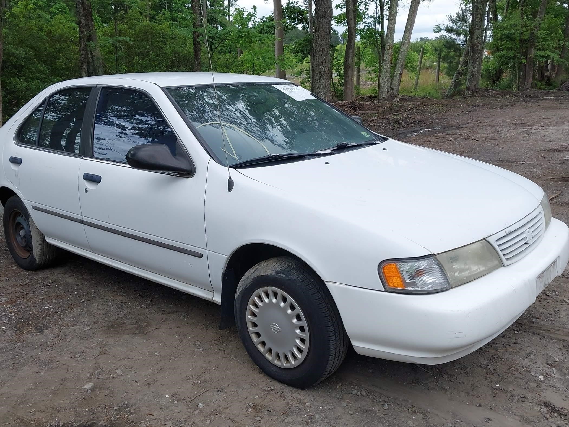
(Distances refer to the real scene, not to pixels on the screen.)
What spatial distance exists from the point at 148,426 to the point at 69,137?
2.39 meters

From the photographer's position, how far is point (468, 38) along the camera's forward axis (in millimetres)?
28930

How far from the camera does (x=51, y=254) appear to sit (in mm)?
4696

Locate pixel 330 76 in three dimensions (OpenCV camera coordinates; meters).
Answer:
(0.98, -2.93, 11.31)

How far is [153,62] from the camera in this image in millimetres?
19330

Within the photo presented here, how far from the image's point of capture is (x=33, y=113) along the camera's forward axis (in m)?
4.54

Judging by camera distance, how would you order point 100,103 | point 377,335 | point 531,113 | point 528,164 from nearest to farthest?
1. point 377,335
2. point 100,103
3. point 528,164
4. point 531,113

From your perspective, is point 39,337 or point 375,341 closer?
point 375,341

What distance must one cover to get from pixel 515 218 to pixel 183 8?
29.6 metres

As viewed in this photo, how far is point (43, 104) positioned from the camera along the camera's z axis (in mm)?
4482

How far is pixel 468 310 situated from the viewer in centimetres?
240

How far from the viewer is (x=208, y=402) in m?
2.85

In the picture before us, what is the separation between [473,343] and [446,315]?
0.25 metres

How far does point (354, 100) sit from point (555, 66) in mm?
23279

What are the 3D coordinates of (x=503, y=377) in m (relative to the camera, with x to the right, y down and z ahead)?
(1.21, 0.90, 2.95)

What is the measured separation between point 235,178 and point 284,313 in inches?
31.2

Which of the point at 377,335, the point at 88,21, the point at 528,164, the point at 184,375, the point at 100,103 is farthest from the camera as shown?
the point at 88,21

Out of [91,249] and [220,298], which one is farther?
[91,249]

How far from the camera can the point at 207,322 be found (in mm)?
3748

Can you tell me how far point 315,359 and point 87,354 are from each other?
157cm

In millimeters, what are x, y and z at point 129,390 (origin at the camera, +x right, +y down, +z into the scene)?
(-860, 982, 2989)

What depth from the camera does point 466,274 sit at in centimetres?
252

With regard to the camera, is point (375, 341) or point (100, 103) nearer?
point (375, 341)
